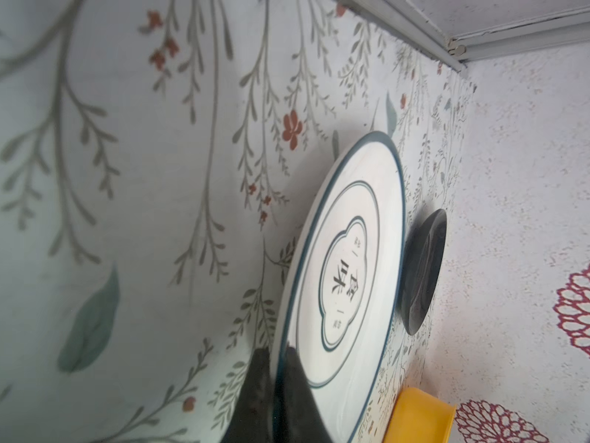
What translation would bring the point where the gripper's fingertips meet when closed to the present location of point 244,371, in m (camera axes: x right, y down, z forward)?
(-0.015, 0.016, 0.021)

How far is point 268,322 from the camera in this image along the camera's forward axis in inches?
4.81

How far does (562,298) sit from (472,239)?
6.04 inches

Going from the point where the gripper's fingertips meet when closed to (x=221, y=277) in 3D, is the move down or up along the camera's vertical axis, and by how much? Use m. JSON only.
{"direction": "up", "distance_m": 0.030}

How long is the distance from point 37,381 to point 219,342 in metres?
0.055

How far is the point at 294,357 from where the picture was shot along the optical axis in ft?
0.278

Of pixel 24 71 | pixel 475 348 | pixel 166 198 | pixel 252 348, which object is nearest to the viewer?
pixel 24 71

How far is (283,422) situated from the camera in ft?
0.232

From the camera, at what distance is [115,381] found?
0.071 meters

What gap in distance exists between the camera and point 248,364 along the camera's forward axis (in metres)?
0.117

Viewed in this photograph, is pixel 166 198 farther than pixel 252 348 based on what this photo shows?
No

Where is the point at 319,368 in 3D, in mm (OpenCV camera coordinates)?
(13, 81, 147)

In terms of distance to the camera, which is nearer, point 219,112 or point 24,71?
point 24,71

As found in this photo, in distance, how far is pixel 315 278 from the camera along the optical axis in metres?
0.130

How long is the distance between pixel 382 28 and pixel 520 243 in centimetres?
50.8

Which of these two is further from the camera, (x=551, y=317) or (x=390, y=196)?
(x=551, y=317)

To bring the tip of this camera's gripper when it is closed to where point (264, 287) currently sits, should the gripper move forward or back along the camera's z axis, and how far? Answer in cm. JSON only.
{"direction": "forward", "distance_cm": 2.2}

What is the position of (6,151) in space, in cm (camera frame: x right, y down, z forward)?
(-6.0, -1.4, 4.6)

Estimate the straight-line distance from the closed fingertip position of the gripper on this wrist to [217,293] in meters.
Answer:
0.032

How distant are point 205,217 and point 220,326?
4.4cm

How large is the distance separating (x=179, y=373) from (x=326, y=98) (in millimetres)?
131

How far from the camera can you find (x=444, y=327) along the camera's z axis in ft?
2.021

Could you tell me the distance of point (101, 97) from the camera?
57 mm

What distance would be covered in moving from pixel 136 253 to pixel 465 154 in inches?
23.10

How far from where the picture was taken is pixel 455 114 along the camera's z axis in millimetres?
369

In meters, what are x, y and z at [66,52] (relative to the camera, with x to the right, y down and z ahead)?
(-0.051, -0.035, 0.050)

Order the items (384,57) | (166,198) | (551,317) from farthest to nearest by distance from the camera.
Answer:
1. (551,317)
2. (384,57)
3. (166,198)
